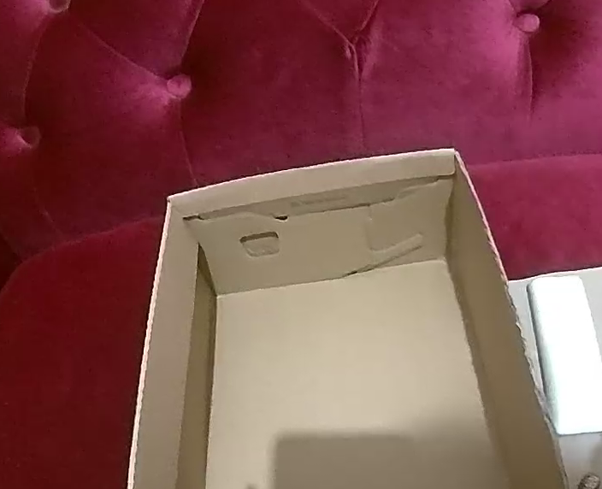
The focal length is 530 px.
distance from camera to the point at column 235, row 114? about 53.1cm
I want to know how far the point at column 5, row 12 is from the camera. about 46.5cm
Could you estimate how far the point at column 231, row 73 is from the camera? about 50.8cm
